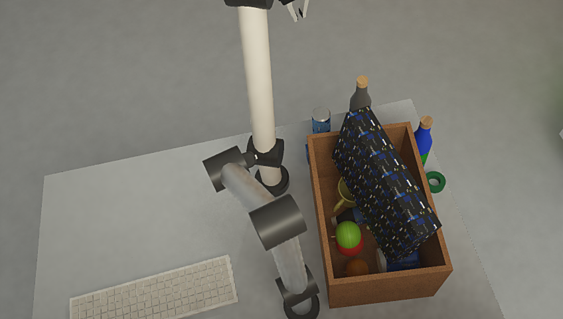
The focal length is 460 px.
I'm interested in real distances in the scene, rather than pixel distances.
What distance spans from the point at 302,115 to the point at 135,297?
1.40 m

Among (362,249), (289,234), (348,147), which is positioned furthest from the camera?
(362,249)

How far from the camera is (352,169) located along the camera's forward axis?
3.486ft

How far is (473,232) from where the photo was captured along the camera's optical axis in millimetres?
1993

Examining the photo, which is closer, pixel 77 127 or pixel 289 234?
pixel 289 234

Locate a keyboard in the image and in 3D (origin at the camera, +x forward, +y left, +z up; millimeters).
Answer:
(162, 294), at (1204, 307, -349)

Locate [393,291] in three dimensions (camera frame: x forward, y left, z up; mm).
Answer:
(1073, -258, -304)

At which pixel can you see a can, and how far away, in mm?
(321,120), 1292 mm

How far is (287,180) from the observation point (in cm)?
132.0

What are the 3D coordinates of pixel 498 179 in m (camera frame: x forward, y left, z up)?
(2.105, -0.985, -0.092)

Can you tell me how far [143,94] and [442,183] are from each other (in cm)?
180.2

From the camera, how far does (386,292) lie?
3.516ft

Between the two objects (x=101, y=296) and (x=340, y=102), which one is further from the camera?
(x=340, y=102)

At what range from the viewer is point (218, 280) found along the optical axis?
121.1 centimetres

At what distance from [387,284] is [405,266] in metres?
0.15

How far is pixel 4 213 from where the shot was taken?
7.397 feet

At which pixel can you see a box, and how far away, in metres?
(382, 186), 0.946 metres

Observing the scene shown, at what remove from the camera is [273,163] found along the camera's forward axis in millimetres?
1175

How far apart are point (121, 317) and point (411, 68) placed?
1914mm

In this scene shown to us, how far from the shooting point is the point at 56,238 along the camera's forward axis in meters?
1.33
